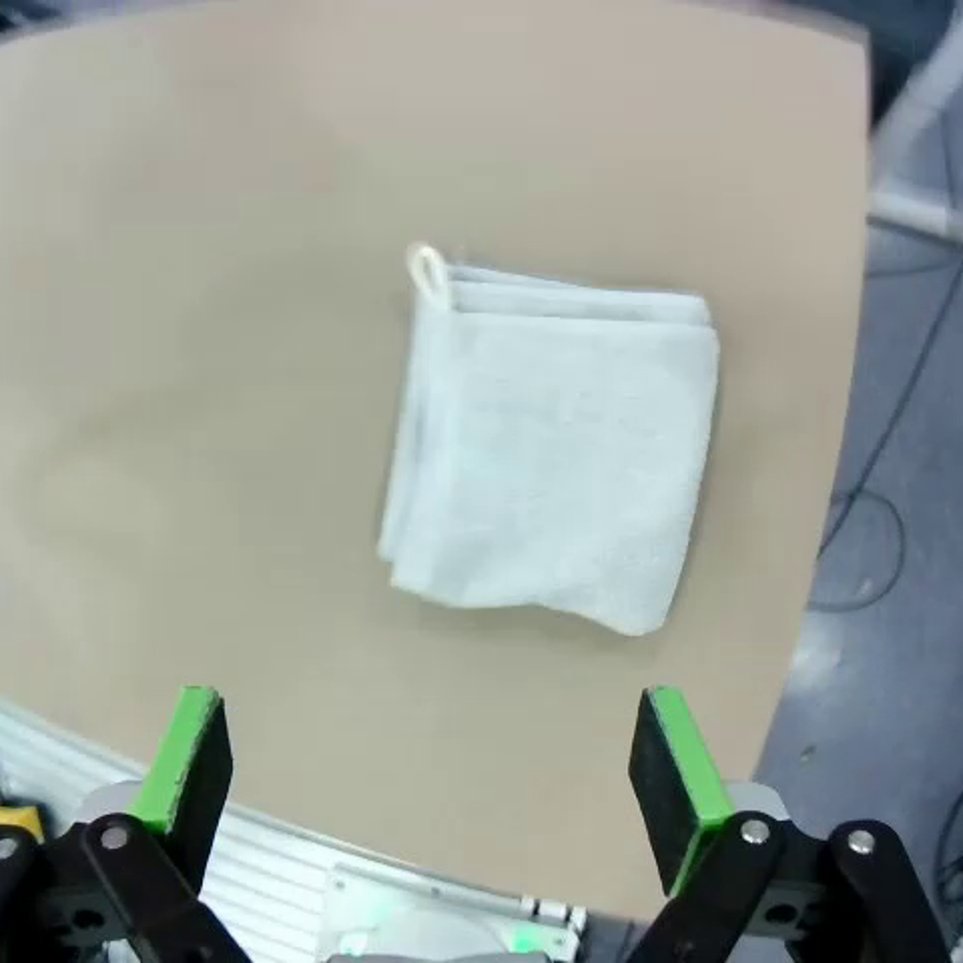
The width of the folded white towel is 17.6 centimeters.
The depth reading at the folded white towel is 39.0 centimeters.
